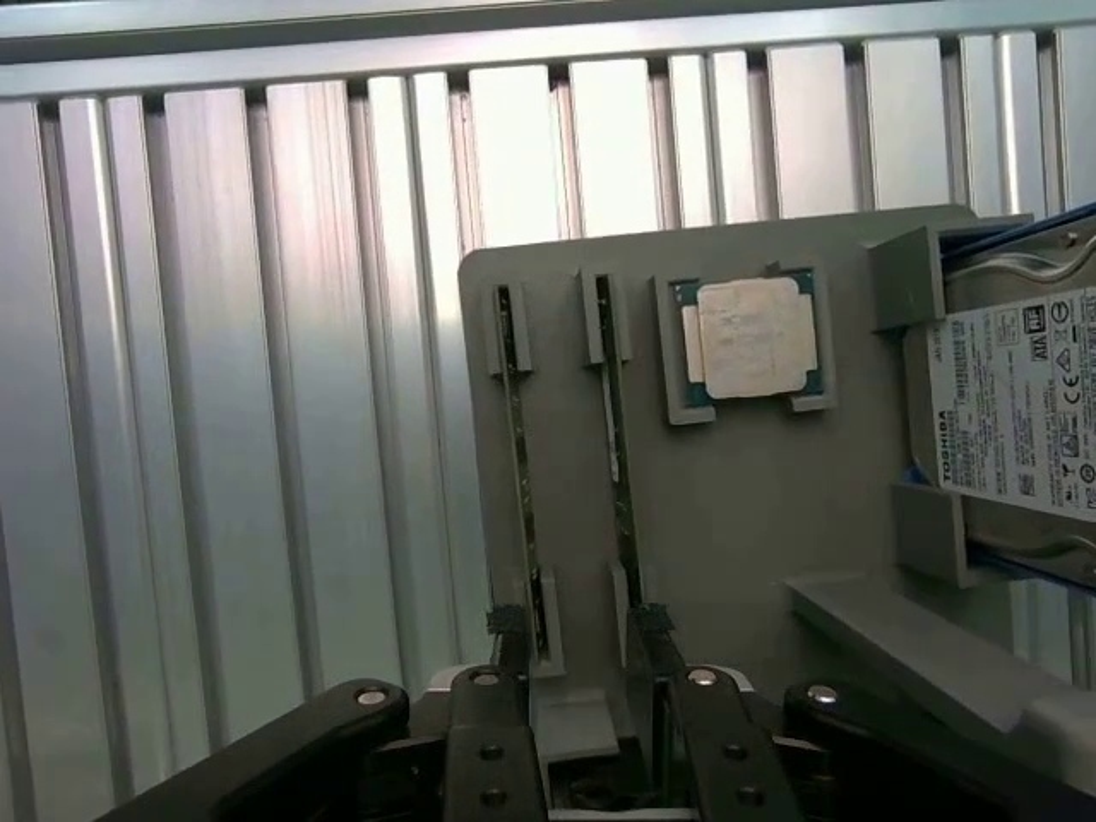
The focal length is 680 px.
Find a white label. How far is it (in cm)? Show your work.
Pixel: (1011, 367)
Edge pixels: (1012, 303), (1012, 502)
Apparent size = 502 - 303 = 199 px
True size ≈ 6.1 cm
Depth = focal length · true size / apparent size = 680 · 6.1 / 199 = 20.8 cm
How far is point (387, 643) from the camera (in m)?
0.269
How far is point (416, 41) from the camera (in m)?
0.265
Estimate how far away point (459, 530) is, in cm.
26.9
